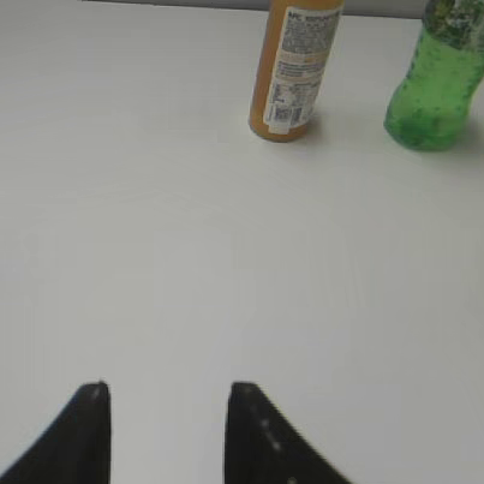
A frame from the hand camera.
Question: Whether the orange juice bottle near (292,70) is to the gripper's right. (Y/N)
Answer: Y.

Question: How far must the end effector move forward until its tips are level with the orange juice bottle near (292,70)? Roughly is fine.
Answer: Approx. 14 inches.

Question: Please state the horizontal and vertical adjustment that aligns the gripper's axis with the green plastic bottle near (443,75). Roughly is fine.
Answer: Right by 8 inches, up by 2 inches.

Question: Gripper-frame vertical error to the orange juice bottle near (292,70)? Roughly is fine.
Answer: Up by 2 inches.

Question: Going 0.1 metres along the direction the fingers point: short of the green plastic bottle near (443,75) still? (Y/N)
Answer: Y.

